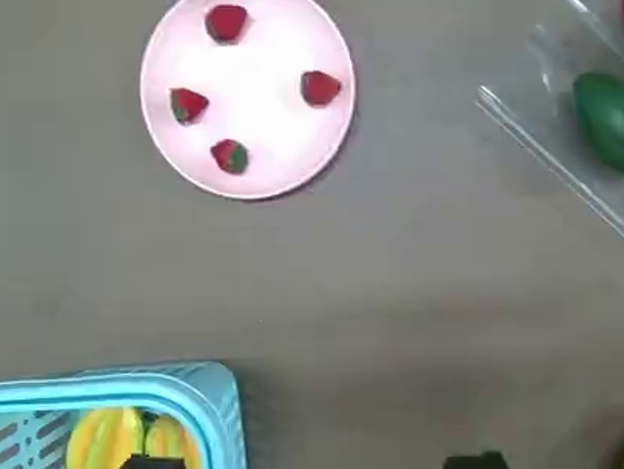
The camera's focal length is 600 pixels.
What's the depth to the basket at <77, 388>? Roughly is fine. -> About 44 centimeters.
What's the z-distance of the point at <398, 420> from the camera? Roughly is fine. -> I'd say 59 centimeters.
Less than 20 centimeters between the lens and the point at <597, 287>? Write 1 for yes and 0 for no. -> 0
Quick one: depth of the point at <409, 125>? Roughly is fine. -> It's about 57 centimeters away.
